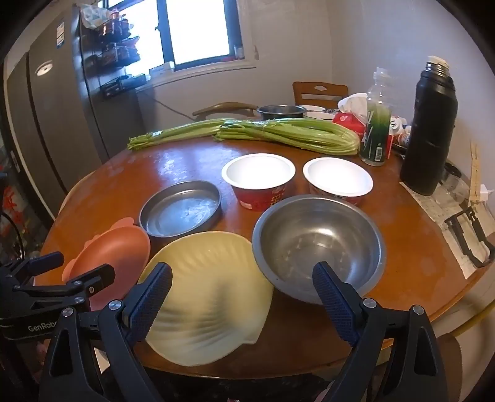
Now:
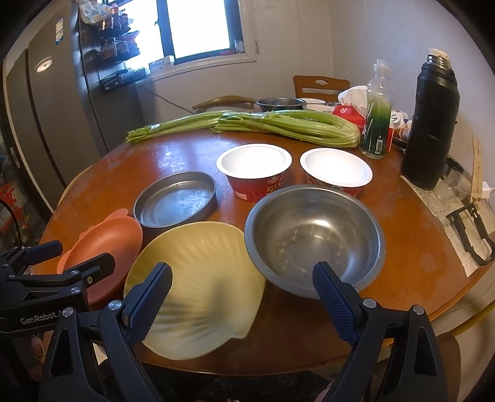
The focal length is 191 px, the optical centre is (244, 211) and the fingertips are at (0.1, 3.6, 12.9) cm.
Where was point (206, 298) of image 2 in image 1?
[215, 305]
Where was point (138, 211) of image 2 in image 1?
[143, 220]
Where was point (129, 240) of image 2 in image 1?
[136, 249]
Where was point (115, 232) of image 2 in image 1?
[122, 241]
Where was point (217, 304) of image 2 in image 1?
[226, 310]
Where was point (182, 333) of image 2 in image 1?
[193, 339]
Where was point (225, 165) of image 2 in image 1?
[230, 175]
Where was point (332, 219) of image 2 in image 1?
[335, 227]
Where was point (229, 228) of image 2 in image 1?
[236, 238]
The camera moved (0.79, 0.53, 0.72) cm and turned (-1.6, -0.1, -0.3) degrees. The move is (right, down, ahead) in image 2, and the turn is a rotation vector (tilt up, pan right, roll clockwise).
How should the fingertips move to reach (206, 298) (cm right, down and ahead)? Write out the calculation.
Same point in image 1: (215, 305)
Lens distortion: small
Corrected for the turn = (215, 305) rotated by (1.6, 0.1, 0.3) degrees = (215, 298)
Parallax in x = 215 − 206 = 9 px, too small to triangulate
Estimated depth ≈ 17.2 cm
Right of the camera ≈ -3.7 cm
Down from the camera ≈ 8.6 cm
From the fingertips = (right, down, depth) − fingertips = (-3.7, 8.6, 17.2) − (0.1, 3.6, 12.9) = (-3.8, 5.0, 4.3) cm
Between the fingers? no
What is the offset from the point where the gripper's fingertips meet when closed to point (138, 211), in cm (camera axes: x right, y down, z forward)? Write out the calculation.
Same point in image 1: (143, 220)
Lens distortion: too large to triangulate
Estimated depth ≈ 27.1 cm
Right of the camera ≈ -16.9 cm
Down from the camera ≈ 0.0 cm
From the fingertips = (right, down, depth) − fingertips = (-16.9, 0.0, 27.1) − (0.1, 3.6, 12.9) = (-17.0, -3.6, 14.2) cm
Between the fingers? no
